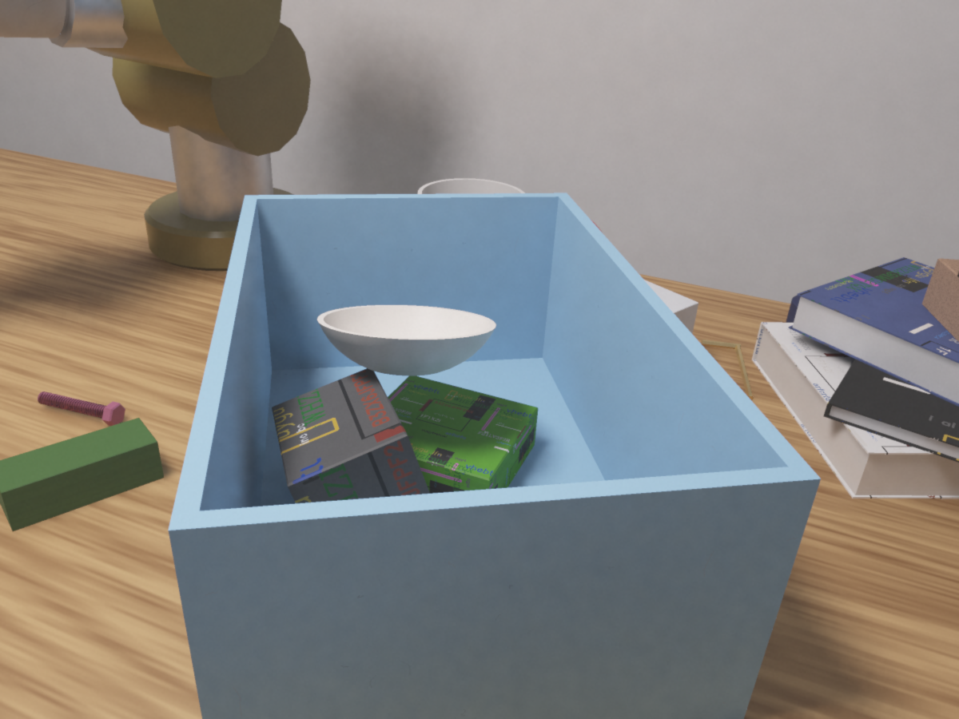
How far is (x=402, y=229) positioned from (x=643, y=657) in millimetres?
303

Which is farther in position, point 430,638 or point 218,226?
point 218,226

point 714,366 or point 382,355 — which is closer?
point 714,366

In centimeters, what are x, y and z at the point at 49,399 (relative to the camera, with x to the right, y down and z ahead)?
(-25.7, 2.4, 47.7)

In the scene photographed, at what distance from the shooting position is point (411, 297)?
0.523m

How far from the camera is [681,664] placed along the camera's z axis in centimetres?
29.2

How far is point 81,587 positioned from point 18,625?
0.028 meters

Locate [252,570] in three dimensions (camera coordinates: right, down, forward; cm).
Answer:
(-6.7, 6.2, 23.4)

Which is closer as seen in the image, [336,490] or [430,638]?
[430,638]

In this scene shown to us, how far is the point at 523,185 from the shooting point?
994mm

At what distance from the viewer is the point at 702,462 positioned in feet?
1.066

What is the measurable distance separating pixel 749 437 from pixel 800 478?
0.104ft

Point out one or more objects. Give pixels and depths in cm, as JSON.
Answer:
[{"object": "bolt", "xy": [85, 407], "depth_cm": 47.1}, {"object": "block", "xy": [77, 472], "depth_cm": 39.7}]

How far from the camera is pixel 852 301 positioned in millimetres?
519

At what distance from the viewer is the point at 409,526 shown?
0.237m

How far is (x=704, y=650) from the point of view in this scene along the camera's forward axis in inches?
11.42

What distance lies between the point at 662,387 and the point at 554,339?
0.580 feet

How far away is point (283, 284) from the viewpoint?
502 millimetres
